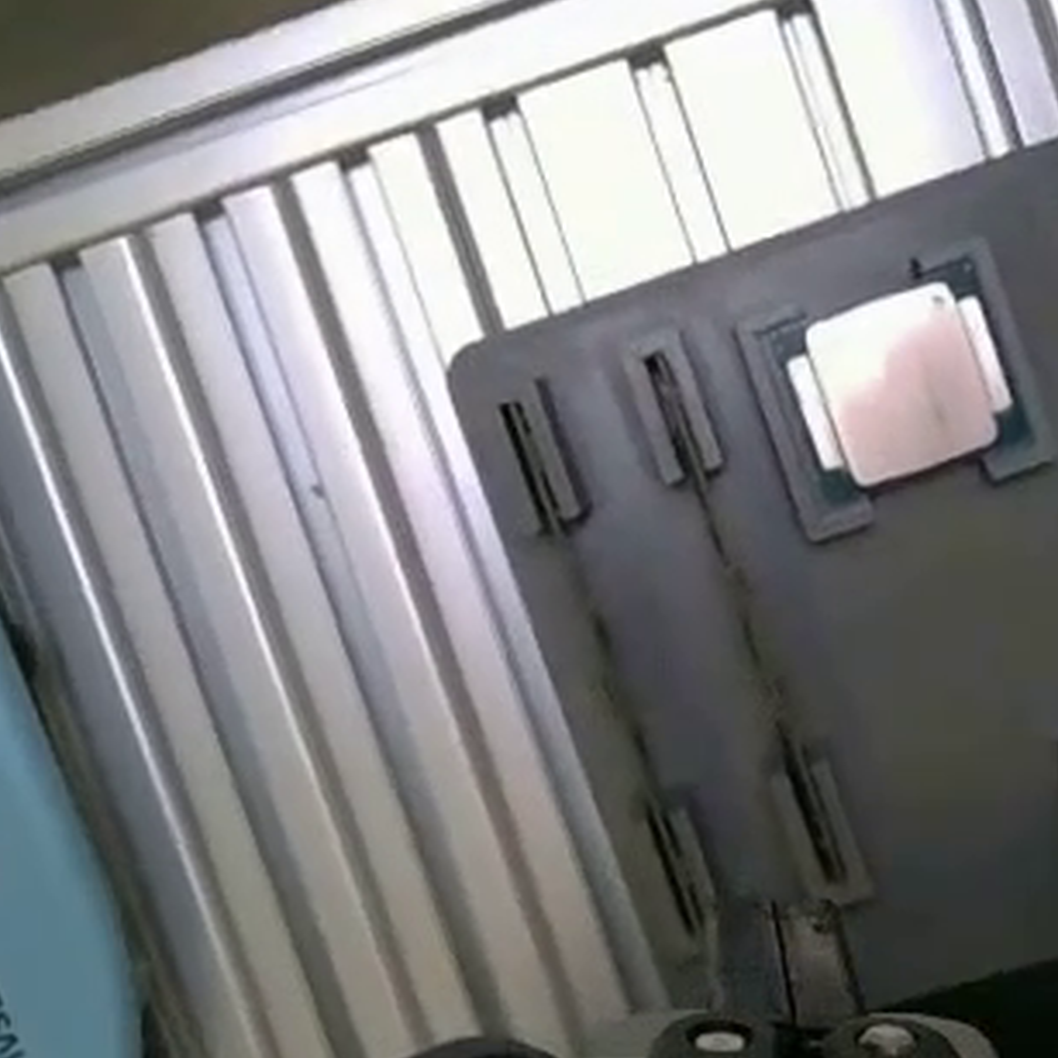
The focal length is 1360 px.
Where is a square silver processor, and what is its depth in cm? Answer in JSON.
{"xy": [897, 384], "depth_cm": 32.8}
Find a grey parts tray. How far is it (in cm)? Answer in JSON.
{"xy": [828, 677], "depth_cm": 34.6}
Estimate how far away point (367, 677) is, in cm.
35.9
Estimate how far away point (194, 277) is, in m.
0.352
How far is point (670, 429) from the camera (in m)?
0.325
